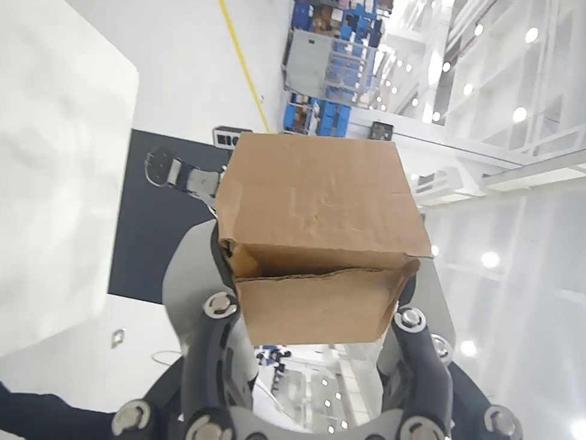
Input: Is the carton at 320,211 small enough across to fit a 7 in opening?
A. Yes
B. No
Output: A.
